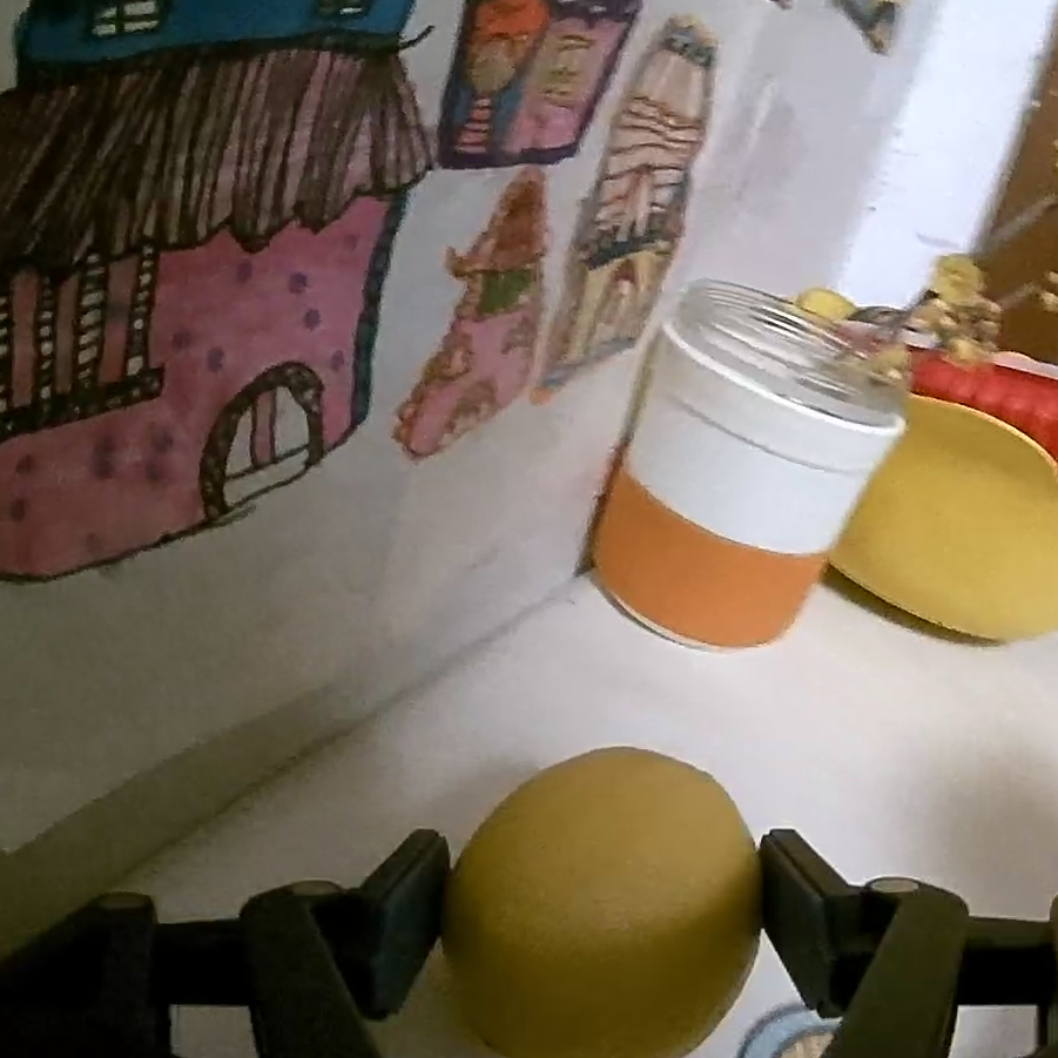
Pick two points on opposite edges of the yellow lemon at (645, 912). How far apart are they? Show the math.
Actual size ≈ 5.0 cm
Edge pixels: (444, 912), (759, 912)
Size in pixels = 759 - 444 = 315 px
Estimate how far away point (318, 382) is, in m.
0.132
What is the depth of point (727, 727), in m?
0.266
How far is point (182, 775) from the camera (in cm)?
15.8
